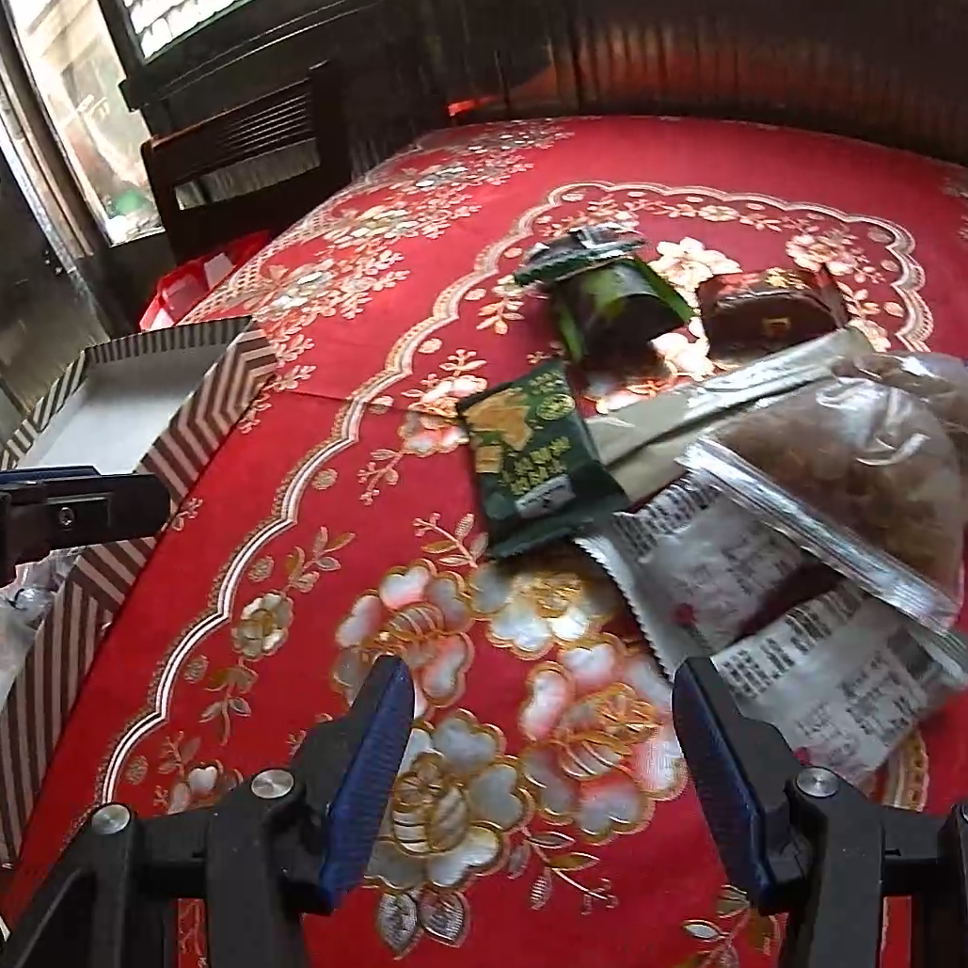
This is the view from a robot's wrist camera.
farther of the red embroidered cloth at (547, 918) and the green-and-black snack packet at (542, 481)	green-and-black snack packet
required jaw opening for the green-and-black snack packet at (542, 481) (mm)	48
